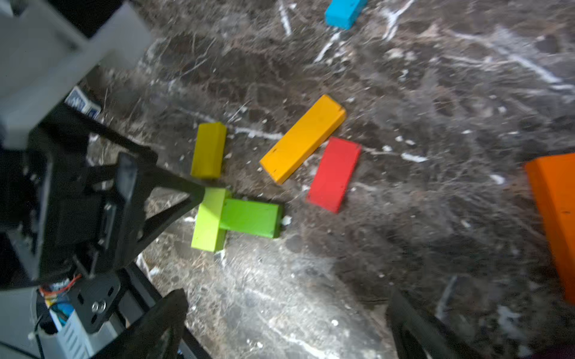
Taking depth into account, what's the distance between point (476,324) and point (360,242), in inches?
3.5 in
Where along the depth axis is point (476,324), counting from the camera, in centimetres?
Maybe 14.0 cm.
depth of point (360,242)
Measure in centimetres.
Somewhere near 17.4 cm.
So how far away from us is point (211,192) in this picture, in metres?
The camera is 0.216 m from point (211,192).
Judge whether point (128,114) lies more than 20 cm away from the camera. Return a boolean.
True
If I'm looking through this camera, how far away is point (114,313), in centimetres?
24.1 cm.
